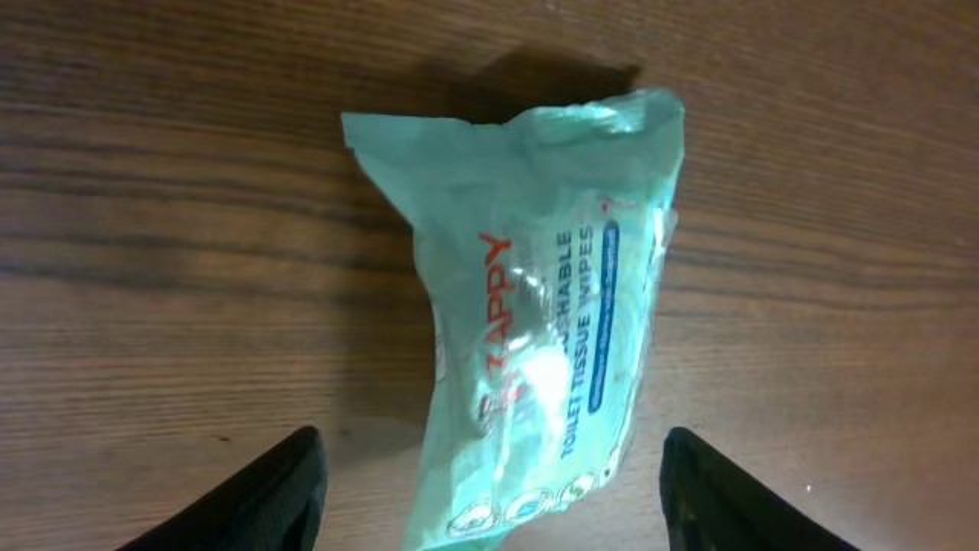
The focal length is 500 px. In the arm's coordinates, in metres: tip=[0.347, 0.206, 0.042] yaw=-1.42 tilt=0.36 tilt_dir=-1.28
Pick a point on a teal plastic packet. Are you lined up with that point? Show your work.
Teal plastic packet: pixel (531, 198)
Spot straight below the gripper: (469, 428)
Gap right in the image: about 0.016 m
Gap up in the image: about 0.044 m
Image right, in the arm's axes = (cos(yaw), sin(yaw)) = (cos(-1.42), sin(-1.42)) = (0.150, -0.989)
Image up, in the arm's axes = (-sin(yaw), cos(yaw)) = (0.989, 0.150)
Move = gap right * image right + gap up * image up = 0.016 * (0.150, -0.989) + 0.044 * (0.989, 0.150) = (0.046, -0.009) m
Goal = tip + move = (0.347, 0.206) + (0.046, -0.009) = (0.393, 0.197) m
Distance to move = sqrt(0.046^2 + (-0.009)^2) = 0.047 m
Lined up (within 0.02 m)? 0.047 >= 0.02, so no
